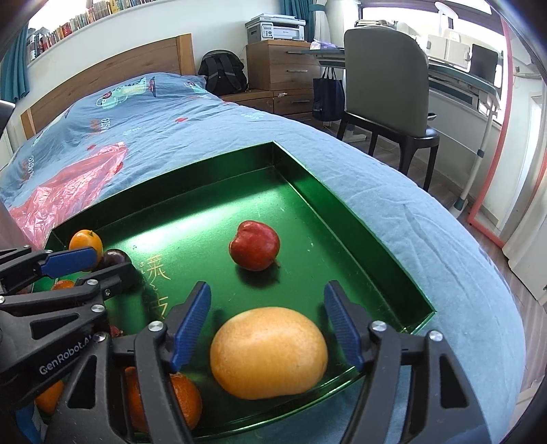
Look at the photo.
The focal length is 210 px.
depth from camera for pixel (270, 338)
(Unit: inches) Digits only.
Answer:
3.2
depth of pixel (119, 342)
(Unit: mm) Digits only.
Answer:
63
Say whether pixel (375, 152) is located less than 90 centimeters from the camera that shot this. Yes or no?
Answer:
no
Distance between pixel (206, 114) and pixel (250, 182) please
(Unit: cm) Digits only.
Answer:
44.0
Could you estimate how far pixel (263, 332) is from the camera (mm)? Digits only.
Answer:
83
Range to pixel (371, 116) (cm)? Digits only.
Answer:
74.1
